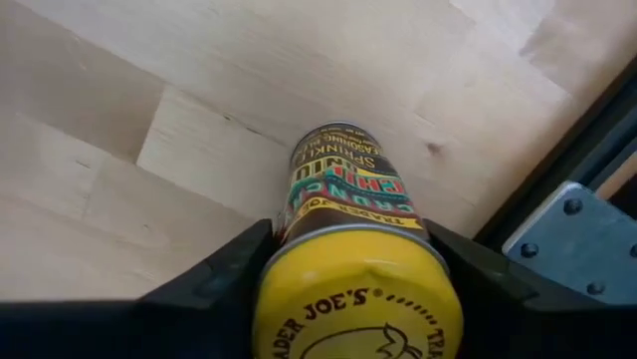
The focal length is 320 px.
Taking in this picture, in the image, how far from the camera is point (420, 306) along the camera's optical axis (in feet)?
0.216

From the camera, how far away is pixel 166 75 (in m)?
0.151

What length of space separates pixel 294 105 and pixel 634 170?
0.631ft

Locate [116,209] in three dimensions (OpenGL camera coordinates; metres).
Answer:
(-0.111, -0.018, -0.177)

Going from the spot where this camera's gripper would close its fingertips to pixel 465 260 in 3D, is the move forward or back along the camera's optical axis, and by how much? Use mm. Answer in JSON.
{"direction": "back", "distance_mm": 33}

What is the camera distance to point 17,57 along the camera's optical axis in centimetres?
14.5

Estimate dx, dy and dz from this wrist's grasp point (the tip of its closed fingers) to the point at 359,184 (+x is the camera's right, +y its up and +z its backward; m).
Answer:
(0.002, 0.016, 0.015)

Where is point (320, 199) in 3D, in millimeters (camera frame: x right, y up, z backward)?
(1, -6, -85)

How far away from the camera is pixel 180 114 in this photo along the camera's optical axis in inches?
6.23

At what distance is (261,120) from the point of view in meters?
0.161

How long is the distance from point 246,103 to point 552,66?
0.493ft

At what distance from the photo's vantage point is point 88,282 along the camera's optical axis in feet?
0.643

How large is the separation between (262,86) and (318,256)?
0.363ft

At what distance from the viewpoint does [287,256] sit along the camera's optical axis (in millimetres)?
70

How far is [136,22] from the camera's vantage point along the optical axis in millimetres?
142

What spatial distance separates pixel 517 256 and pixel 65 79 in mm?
241

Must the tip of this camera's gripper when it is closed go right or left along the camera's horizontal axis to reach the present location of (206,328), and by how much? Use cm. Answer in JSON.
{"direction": "left", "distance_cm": 2.7}

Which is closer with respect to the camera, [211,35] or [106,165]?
[211,35]

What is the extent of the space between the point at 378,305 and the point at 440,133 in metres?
0.125

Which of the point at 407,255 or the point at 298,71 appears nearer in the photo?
the point at 407,255

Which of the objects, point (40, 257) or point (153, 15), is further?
point (40, 257)

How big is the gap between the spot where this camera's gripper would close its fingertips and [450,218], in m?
0.103

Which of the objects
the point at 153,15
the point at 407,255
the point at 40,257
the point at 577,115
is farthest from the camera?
the point at 40,257

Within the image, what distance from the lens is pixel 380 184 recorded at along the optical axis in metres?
0.097

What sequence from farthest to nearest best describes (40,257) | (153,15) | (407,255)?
(40,257)
(153,15)
(407,255)

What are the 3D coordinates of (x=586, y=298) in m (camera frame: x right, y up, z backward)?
(0.051, -0.023, -0.061)
